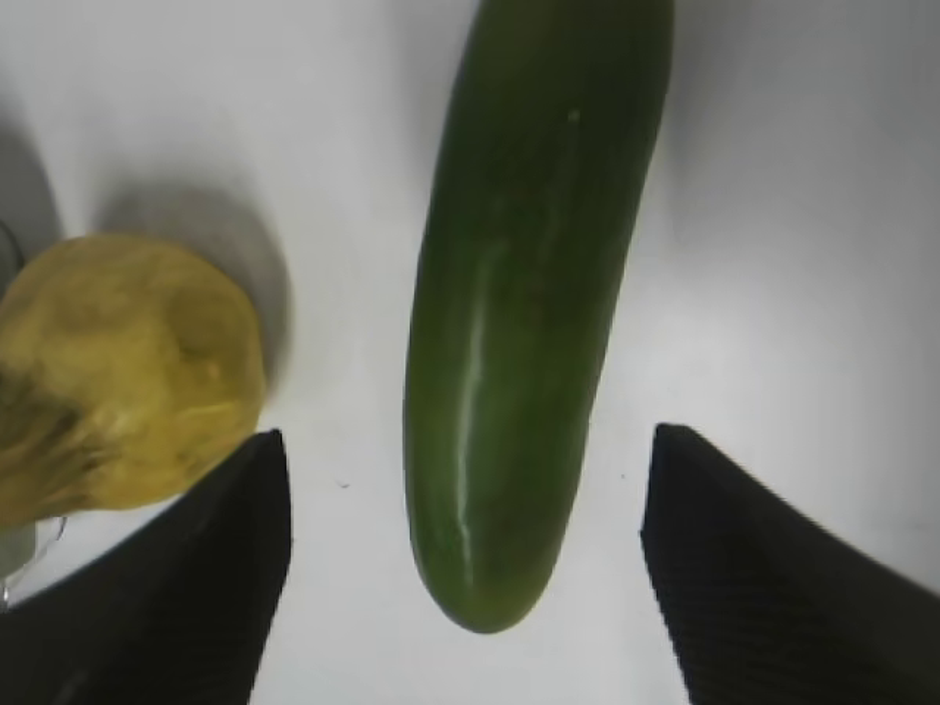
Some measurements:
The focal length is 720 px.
**Question:** Panning which way, left or right, would be a mistake if you want the pear at (118,376) centred in the shot?
**Answer:** Right.

**Question:** To close the gap between the cucumber at (529,295) and the pear at (118,376) by moving only the pear at (118,376), which way should the arm slide it in the image, left or right?
**Answer:** Right.

